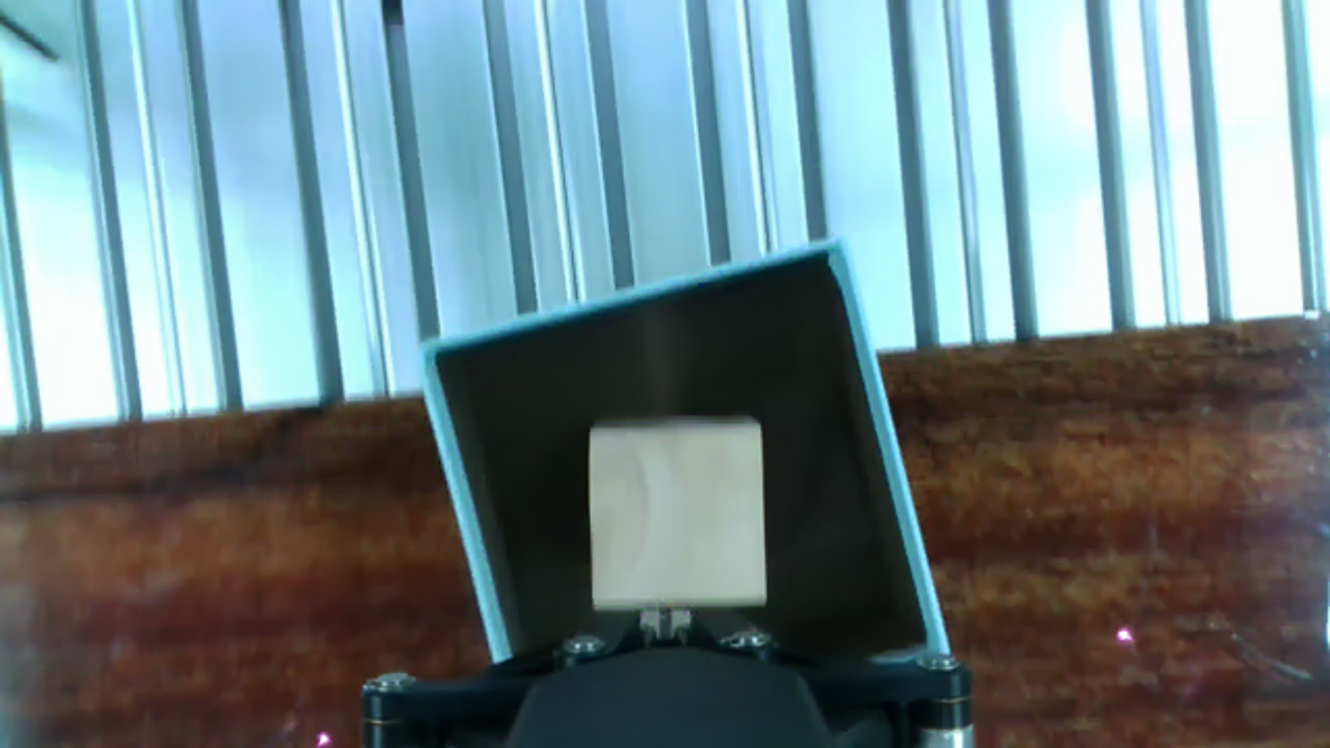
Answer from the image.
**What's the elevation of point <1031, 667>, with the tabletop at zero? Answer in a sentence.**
Its height is 0.000 metres.

